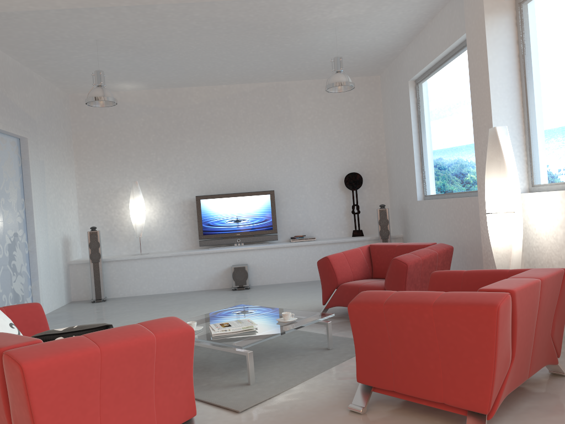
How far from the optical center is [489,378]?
7.80 ft

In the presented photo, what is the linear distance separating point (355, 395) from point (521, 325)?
3.38 ft

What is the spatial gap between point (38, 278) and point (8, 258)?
26.6 inches

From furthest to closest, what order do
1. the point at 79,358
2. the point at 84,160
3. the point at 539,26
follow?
the point at 84,160
the point at 539,26
the point at 79,358

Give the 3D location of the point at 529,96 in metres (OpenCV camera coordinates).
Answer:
(2.27, -1.06, 4.50)

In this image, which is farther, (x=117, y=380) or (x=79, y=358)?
(x=117, y=380)

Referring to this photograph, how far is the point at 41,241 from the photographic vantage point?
273 inches

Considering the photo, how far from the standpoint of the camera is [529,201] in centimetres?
440

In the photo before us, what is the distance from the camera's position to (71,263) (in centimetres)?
787

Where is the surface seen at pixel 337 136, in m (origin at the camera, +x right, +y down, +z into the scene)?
(0.99, -1.36, 8.79)

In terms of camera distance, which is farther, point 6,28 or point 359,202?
point 359,202

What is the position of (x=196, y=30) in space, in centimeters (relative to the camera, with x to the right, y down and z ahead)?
(-106, -223, 601)

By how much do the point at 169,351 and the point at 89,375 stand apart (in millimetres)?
447

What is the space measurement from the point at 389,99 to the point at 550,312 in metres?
6.06

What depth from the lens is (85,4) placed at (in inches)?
183

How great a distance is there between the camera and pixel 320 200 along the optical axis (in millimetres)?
8776

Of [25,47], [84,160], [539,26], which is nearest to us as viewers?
[539,26]

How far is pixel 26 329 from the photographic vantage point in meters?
3.41

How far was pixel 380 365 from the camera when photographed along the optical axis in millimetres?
2846

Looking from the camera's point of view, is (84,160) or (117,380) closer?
(117,380)

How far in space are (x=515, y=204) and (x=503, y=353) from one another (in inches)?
78.9

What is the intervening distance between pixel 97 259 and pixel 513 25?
6.39 m

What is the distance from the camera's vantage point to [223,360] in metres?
4.05
